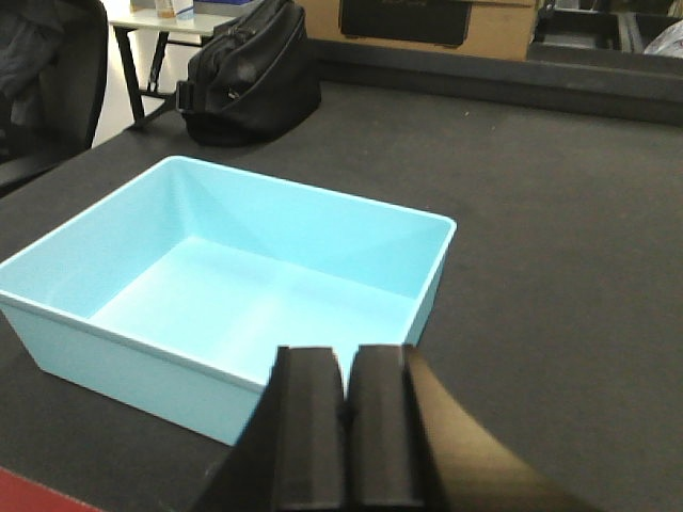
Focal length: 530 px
1. how far away is the spot at (387, 72) from the camera in this shot
103.6 centimeters
2. From the camera, how far is the spot at (344, 150)?
82.6 centimeters
3. Which one's further back, the spot at (622, 171) or the spot at (112, 254)?
the spot at (622, 171)
4. Is the camera closer to the spot at (609, 402) than to the spot at (485, 438)?
no
5. What depth does the camera see the spot at (147, 422) at?
41.6 centimeters
